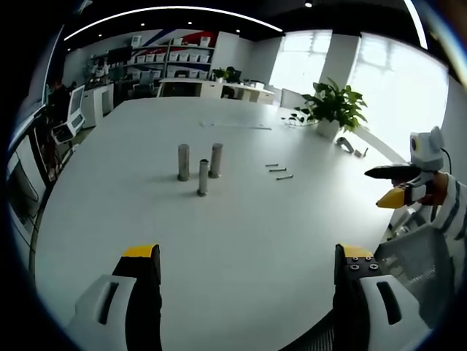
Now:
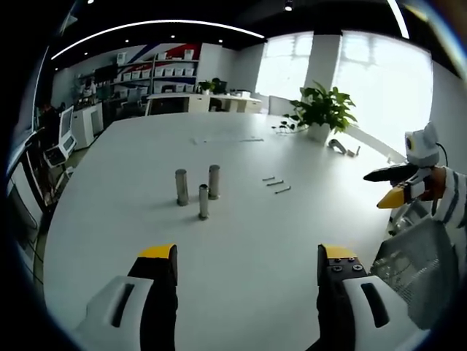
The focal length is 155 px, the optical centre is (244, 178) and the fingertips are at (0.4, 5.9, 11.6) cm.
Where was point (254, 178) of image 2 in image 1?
[258, 164]
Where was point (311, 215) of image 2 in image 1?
[311, 206]
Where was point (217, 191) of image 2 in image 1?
[218, 170]
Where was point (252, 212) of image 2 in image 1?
[252, 195]
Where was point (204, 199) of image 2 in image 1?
[204, 176]
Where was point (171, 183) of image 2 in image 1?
[174, 159]
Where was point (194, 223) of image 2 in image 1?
[192, 199]
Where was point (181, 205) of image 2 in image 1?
[181, 181]
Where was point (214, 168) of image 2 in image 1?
[218, 147]
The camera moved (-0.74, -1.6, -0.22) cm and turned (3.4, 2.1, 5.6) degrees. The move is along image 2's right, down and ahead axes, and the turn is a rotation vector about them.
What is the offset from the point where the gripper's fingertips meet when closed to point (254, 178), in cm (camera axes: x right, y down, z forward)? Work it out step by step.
Match in image 1: (258, 164)
Lens distortion: small
With the camera's turn undone = (258, 164) rotated by (-3.4, -2.1, -5.6) degrees = (251, 172)
Disparity in y = 172 - 178 = -6 px, too small to triangulate
Depth by eye ≈ 37.4 cm
Right of the camera = (x - centre x) * depth / focal length = (254 - 244) * 37.4 / 155 = 2.4 cm
Down from the camera = (y - centre y) * depth / focal length = (178 - 178) * 37.4 / 155 = 0.0 cm
From the fingertips = (right, down, depth) - fingertips = (2.4, 0.0, 37.4) - (0.4, 5.9, 11.6) = (2.0, -5.9, 25.8) cm
Between the fingers? no
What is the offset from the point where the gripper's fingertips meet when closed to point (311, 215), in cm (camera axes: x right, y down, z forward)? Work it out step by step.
Match in image 1: (311, 206)
Lens distortion: small
With the camera's turn undone = (311, 206) rotated by (-3.4, -2.1, -5.6) degrees = (308, 209)
Disparity in y = 209 - 215 = -6 px, too small to triangulate
Depth by eye ≈ 29.2 cm
Right of the camera ≈ 13.8 cm
Down from the camera ≈ 7.5 cm
From the fingertips = (right, down, depth) - fingertips = (13.8, 7.5, 29.2) - (0.4, 5.9, 11.6) = (13.4, 1.6, 17.6) cm
Between the fingers? no
